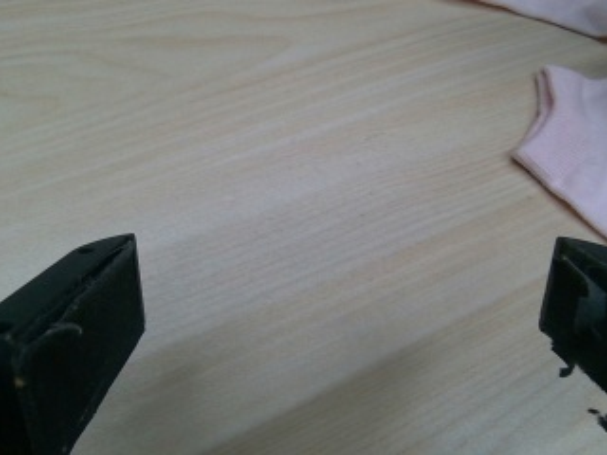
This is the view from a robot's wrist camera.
What's the distance from my viewpoint to the spot at pixel [177, 291]?
Answer: roughly 121 mm
Does the gap between the lens and the spot at pixel [522, 122] exceed 380 mm?
Answer: no
In three-dimensional space, how far apart are the spot at pixel [217, 209] and the spot at pixel [177, 291]?
Answer: roughly 30 mm
What's the camera depth reading for the spot at pixel [8, 167]?
Answer: roughly 132 mm
Give the depth of the spot at pixel [116, 412] relative to the camera.
Answer: roughly 105 mm
